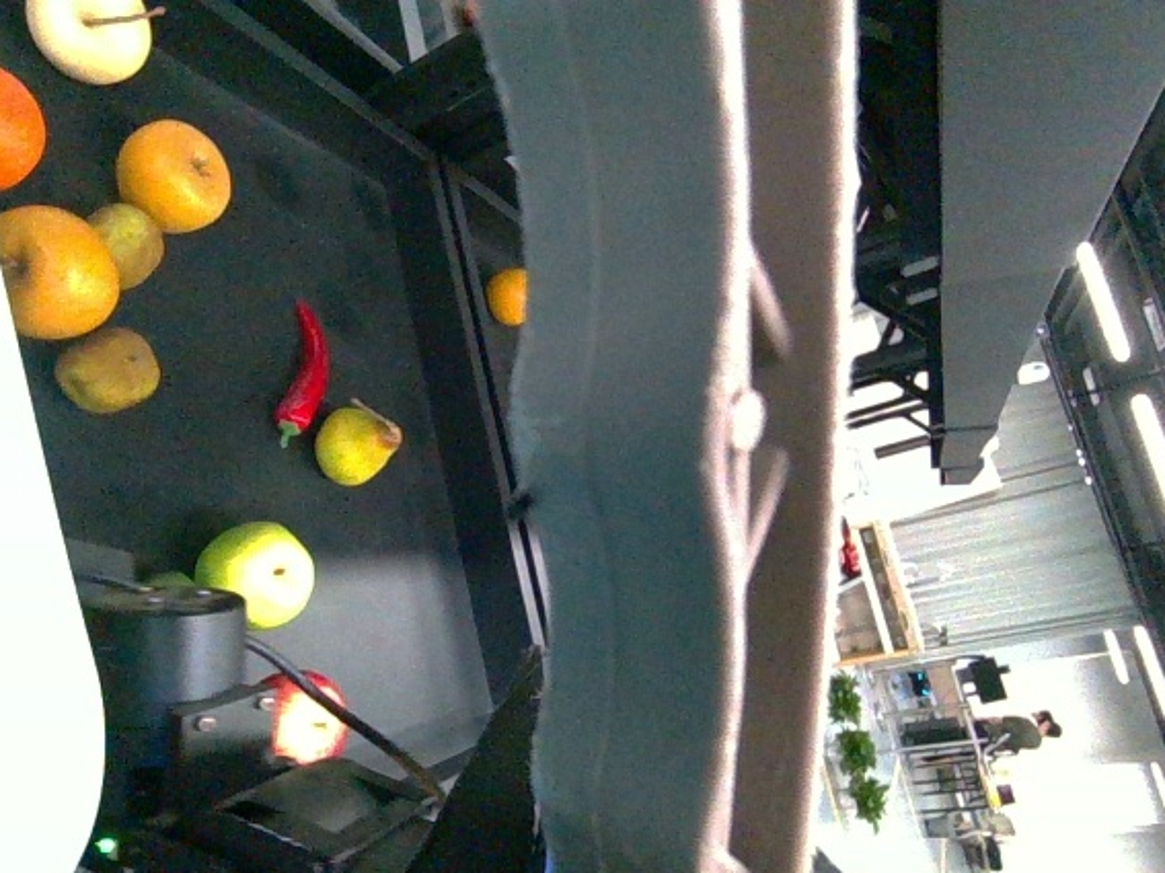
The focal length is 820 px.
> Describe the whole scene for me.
Various fruits and a red chilli lie in a dark, black-edged bin on the left, with part of some robot hardware and a cable at the lower left. A wide gray-green and beige strip runs from top to bottom through the middle of the view. On the right, turned on its side, is a bright indoor room with ceiling lights, green plants and people in the distance.
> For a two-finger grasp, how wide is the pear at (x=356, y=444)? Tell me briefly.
The width across the pear at (x=356, y=444) works out to 6.8 centimetres.
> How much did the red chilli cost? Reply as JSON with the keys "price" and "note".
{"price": null, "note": "The photo doesn't show what the chilli cost, so I can't tell."}
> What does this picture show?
It shows a sideways view of a dark bin holding fruit and a red chilli, with a broad strip across the middle and a bright room in the background.
